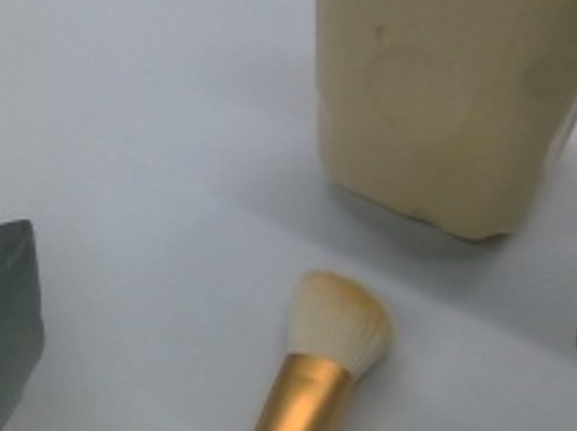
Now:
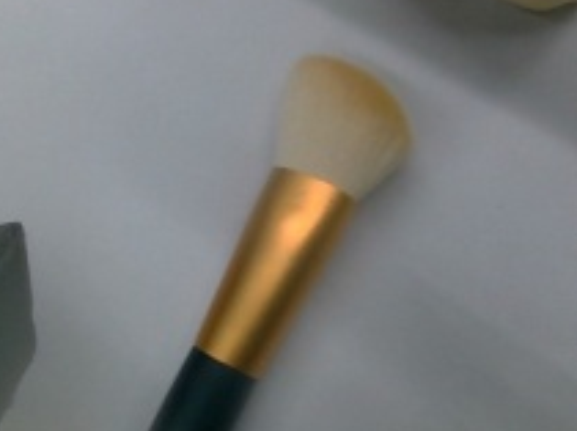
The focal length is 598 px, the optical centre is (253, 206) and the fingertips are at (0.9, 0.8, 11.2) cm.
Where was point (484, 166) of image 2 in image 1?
[453, 355]
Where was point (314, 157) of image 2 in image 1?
[319, 343]
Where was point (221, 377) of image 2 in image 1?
out of view
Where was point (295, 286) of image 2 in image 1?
out of view
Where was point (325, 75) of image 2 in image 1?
[323, 282]
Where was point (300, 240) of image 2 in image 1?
[314, 406]
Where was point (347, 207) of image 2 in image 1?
[348, 382]
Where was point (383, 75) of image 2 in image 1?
[367, 287]
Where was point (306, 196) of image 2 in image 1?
[316, 370]
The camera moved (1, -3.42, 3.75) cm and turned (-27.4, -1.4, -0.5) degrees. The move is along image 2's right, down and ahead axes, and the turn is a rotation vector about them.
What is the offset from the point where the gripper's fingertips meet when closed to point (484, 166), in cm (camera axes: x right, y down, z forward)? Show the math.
Same point in image 1: (453, 355)
Lens distortion: small
With the camera's turn undone = (453, 355) rotated by (27.4, 1.4, 0.5) degrees = (469, 65)
Shift in y = 65 − 166 = -101 px
Pixels from centre = 65 − 206 = -141 px
Depth = (focal length × move down − pixels from centre × move ahead) ÷ shift = (598 × (-3.42) − (-141) × 3.75) ÷ (-101) = (-2045.16 − (-528.75)) ÷ (-101) = -1516.41 ÷ (-101) = 15.0 cm
Right of the camera = (x − centre x) × depth ÷ focal length = (484 − 253) × 15.0 ÷ 598 = 5.8 cm
Down from the camera = (y − centre y) × depth ÷ focal length = (166 − 206) × 15.0 ÷ 598 = -1.0 cm
Offset = (right, down, depth) − fingertips = (5.8, -1.0, 15.0) − (0.9, 0.8, 11.2) = (4.9, -1.8, 3.8) cm
Is that point where the fingertips would close? no
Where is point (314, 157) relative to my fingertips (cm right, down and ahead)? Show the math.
Same point in image 1: (319, 343)
Lens distortion: small
With the camera's turn undone = (319, 343) rotated by (27.4, 1.4, 0.5) degrees = (335, 52)
Shift in y = 52 − 157 = -105 px
Pixels from centre = 52 − 206 = -154 px
Depth = (focal length × move down − pixels from centre × move ahead) ÷ shift = (598 × (-3.42) − (-154) × 3.75) ÷ (-105) = (-2045.16 − (-577.5)) ÷ (-105) = -1467.66 ÷ (-105) = 14.0 cm
Right of the camera = (x − centre x) × depth ÷ focal length = (314 − 253) × 14.0 ÷ 598 = 1.4 cm
Down from the camera = (y − centre y) × depth ÷ focal length = (157 − 206) × 14.0 ÷ 598 = -1.1 cm
Offset = (right, down, depth) − fingertips = (1.4, -1.1, 14.0) − (0.9, 0.8, 11.2) = (0.5, -1.9, 2.8) cm
Is that point where the fingertips would close? no
